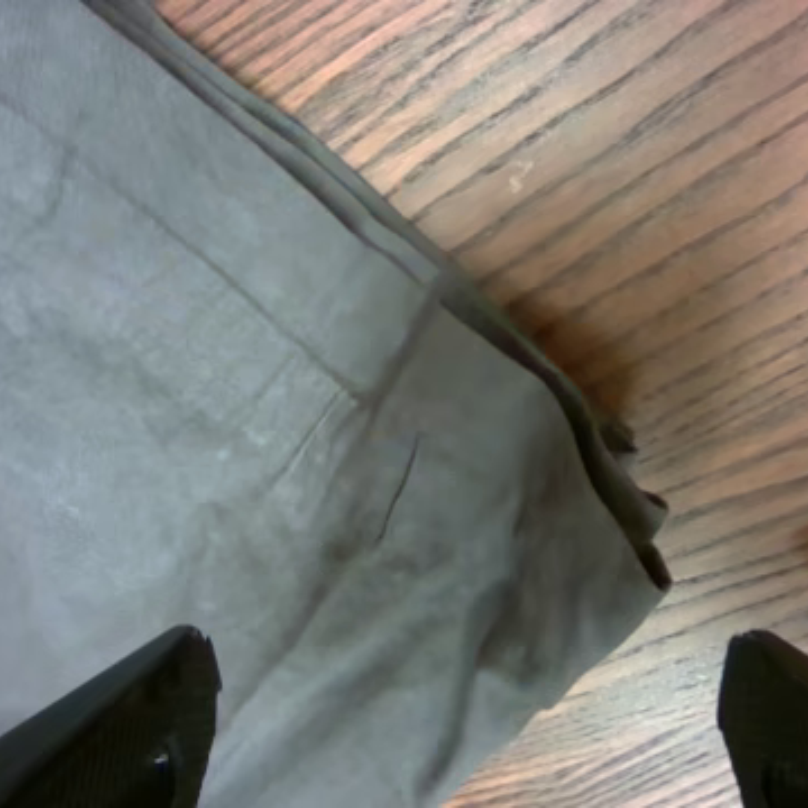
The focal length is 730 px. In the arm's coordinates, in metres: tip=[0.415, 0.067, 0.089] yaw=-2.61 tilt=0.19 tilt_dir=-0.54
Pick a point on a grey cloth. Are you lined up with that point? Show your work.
Grey cloth: at (151, 402)
Going straight down, the gripper lands at: (503, 443)
Gap right in the picture: about -0.095 m
Gap up in the picture: about 0.008 m
Picture right, in the arm's axes = (cos(yaw), sin(yaw)) = (cos(-2.61), sin(-2.61)) = (-0.862, -0.507)
Picture up, in the arm's axes = (-sin(yaw), cos(yaw)) = (0.507, -0.862)
Move = gap right * picture right + gap up * picture up = -0.095 * (-0.862, -0.507) + 0.008 * (0.507, -0.862) = (0.086, 0.041) m
New position = tip + move = (0.415, 0.067) + (0.086, 0.041) = (0.501, 0.108) m
Distance to move = sqrt(0.086^2 + 0.041^2) = 0.095 m
Lined up (within 0.02 m)? 0.095 >= 0.02, so no
